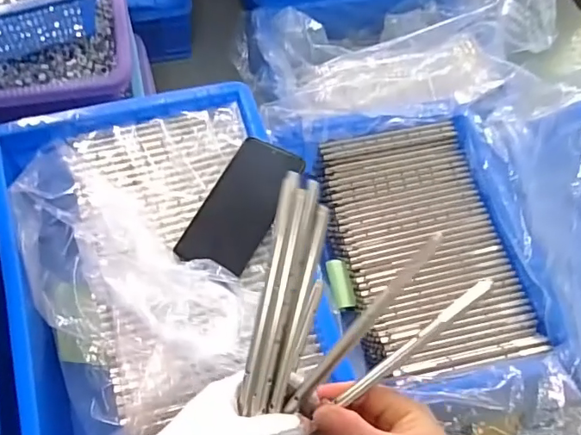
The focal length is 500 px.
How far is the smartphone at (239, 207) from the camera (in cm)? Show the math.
Opposite edges: (264, 141), (189, 261)
Actual size across the view ≈ 15.3 cm
Apparent size = √((264 − 189)² + (261 − 141)²) = 142 px
Distance from the camera = focal length × actual size / apparent size = 500 × 15.3 / 142 = 53.9 cm
